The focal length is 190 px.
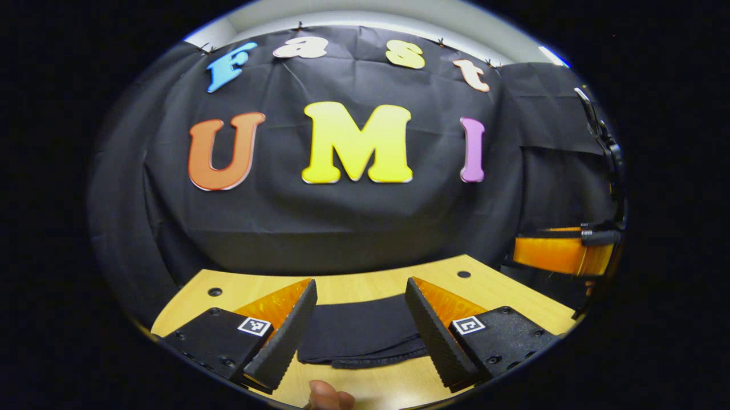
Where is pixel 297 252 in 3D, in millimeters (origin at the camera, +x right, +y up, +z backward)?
(-213, -162, -551)

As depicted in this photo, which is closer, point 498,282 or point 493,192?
point 498,282

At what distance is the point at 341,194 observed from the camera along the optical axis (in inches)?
21.40

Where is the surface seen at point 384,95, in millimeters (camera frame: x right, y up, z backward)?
(72, 434, -499)

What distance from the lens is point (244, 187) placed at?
48.1 cm

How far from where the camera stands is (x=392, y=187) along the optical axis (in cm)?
55.9

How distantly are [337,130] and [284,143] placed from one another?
0.171 m

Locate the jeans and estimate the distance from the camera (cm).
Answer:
(363,333), 30.7 cm

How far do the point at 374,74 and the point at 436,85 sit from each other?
0.232 metres

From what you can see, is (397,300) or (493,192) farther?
(493,192)

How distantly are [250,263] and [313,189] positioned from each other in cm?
38.0

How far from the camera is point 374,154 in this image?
0.538 meters

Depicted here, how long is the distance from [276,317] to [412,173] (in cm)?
56.7

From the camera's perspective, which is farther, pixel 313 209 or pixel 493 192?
pixel 493 192

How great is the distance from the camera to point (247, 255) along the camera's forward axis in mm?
519

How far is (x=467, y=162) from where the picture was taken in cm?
57.9

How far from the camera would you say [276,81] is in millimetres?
438

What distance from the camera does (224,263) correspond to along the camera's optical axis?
0.510m

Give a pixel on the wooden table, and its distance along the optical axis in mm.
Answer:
(365, 285), 529 mm
